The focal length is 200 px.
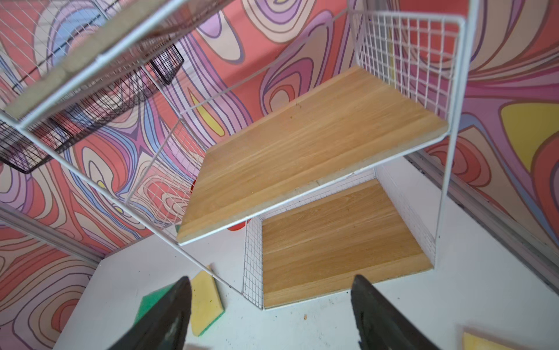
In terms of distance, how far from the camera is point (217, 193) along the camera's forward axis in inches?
10.05

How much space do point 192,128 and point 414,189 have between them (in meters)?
0.57

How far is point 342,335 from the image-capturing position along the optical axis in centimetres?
30.2

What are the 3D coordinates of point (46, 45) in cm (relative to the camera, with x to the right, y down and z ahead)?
(-49.8, -27.1, 43.8)

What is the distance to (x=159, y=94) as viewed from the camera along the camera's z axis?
1.688 feet

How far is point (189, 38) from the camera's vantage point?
0.45 metres

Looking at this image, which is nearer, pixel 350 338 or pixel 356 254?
pixel 350 338

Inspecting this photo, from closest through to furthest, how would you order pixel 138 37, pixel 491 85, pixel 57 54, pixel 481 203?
pixel 138 37 < pixel 491 85 < pixel 481 203 < pixel 57 54

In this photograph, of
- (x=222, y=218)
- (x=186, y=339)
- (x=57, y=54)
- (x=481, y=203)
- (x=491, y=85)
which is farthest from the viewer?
(x=57, y=54)

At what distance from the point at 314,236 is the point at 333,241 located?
0.04m

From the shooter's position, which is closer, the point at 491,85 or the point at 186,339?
the point at 491,85

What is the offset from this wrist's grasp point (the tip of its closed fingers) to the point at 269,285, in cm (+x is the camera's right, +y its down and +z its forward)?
(0.3, 15.8, 29.8)

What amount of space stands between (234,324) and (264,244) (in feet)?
0.51

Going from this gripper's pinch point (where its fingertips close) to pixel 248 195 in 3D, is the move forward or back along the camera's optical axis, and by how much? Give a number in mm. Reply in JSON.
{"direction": "forward", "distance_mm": 129}

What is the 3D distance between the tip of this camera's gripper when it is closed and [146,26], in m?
0.14

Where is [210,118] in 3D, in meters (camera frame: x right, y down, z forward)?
(-0.165, -0.149, 0.562)

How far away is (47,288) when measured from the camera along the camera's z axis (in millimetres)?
672

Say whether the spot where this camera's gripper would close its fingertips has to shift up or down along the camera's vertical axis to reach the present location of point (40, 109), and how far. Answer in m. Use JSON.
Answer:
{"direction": "up", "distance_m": 0.093}

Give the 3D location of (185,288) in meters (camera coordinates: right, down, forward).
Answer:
(-0.037, 0.048, 0.087)

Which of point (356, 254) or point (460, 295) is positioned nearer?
point (460, 295)

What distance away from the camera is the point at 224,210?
227 millimetres

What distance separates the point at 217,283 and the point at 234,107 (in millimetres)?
429

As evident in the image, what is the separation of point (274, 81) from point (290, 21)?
0.13 meters

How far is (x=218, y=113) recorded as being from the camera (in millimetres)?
555

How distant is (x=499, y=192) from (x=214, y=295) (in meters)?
0.56

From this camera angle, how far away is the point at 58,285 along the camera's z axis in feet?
2.29

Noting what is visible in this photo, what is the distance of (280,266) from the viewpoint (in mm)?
409
